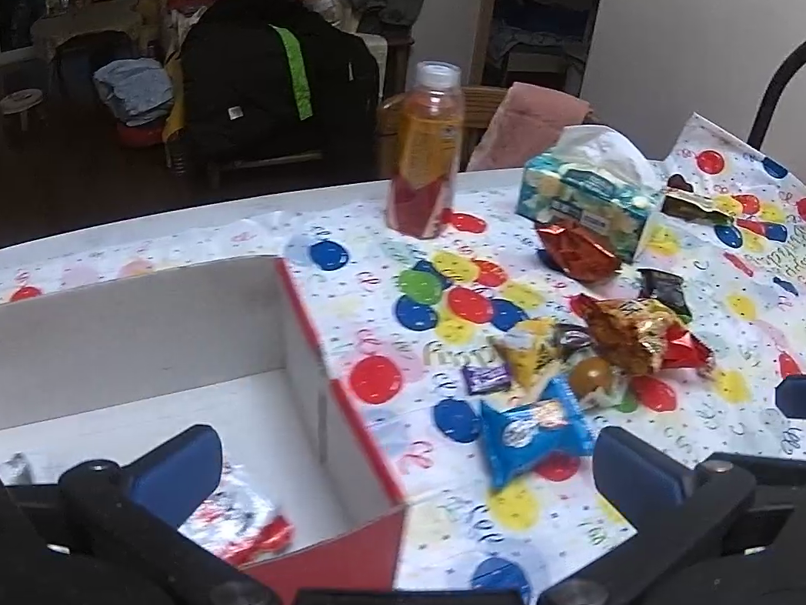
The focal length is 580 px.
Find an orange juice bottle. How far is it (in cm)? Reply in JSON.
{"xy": [427, 148], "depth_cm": 55.8}
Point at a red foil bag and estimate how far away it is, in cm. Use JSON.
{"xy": [575, 251], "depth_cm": 57.3}
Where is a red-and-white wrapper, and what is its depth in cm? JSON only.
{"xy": [247, 521], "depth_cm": 30.9}
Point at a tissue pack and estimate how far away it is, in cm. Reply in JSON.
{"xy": [584, 192], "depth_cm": 61.6}
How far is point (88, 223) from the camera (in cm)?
183.8
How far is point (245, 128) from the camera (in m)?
1.824
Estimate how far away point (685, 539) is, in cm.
6.9
